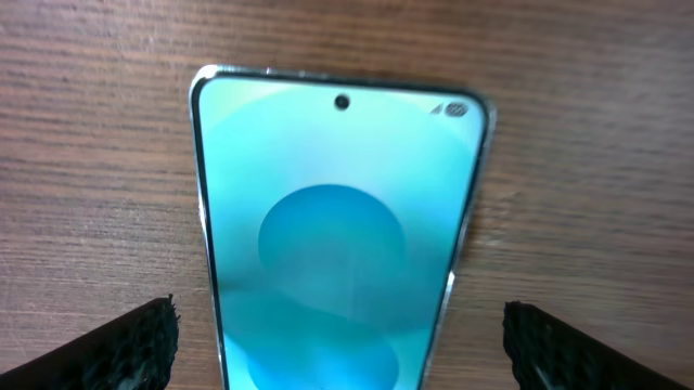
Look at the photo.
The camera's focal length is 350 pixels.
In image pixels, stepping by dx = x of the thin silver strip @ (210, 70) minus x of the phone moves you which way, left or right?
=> left
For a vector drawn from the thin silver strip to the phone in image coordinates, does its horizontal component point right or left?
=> right
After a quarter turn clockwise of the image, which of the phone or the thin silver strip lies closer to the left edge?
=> the phone
